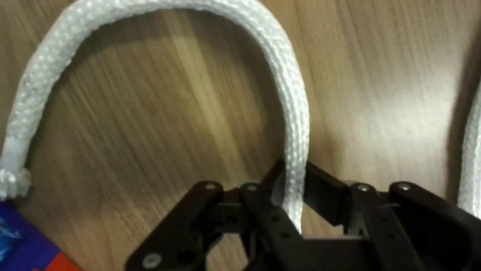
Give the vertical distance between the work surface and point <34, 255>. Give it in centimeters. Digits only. 2.0
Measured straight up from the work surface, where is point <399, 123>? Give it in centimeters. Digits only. 0.0
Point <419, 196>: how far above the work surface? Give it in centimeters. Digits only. 5.1
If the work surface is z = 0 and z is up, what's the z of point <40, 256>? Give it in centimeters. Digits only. 1.8
